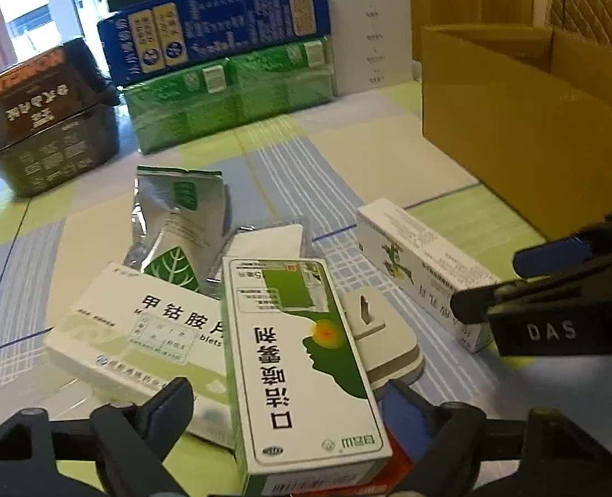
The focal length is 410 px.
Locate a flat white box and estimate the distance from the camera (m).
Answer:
(142, 331), 0.193 m

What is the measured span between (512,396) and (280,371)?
138mm

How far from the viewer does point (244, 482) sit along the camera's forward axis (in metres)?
0.13

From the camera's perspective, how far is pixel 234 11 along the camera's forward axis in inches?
16.31

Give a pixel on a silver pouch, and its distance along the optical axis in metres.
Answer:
(172, 226), 0.278 metres

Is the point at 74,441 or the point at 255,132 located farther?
the point at 255,132

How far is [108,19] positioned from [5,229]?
0.893 ft

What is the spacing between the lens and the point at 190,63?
433 millimetres

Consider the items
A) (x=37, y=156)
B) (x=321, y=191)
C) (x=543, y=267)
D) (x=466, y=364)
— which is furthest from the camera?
(x=37, y=156)

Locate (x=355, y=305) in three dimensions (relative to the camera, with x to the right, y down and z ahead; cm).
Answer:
(2.7, 3.2, 22.8)

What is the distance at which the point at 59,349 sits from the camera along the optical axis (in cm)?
17.1

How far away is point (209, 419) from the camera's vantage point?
169 mm

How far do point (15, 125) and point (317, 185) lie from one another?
353 millimetres

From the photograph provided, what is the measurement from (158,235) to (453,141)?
0.29 meters

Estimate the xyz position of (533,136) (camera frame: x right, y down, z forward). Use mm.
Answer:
(171, -87, 268)

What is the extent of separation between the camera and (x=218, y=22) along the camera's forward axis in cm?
41.6

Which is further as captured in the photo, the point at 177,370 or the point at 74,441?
the point at 177,370

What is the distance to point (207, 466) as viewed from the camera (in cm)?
18.8

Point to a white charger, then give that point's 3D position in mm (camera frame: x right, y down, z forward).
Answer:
(379, 331), at (39, 43, 213)

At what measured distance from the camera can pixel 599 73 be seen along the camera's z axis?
1.153ft
